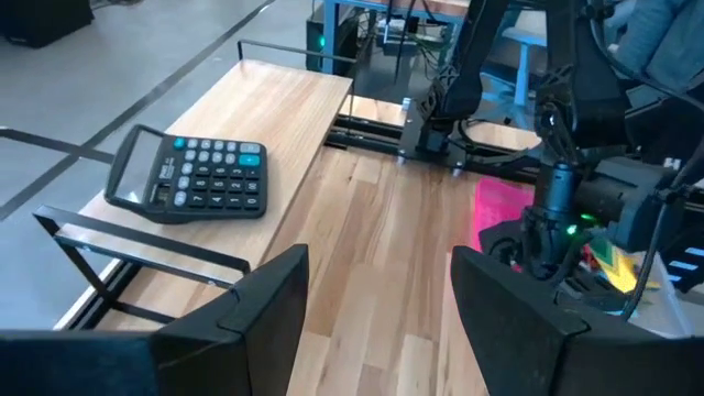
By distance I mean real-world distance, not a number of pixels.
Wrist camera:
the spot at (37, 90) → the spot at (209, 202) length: 2969 millimeters
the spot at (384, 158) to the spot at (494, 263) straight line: 619 millimeters
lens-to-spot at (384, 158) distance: 703 millimeters
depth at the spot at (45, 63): 2664 millimeters
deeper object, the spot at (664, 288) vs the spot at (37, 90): The spot at (37, 90)
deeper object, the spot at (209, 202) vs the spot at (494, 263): The spot at (209, 202)
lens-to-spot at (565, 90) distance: 355 millimeters
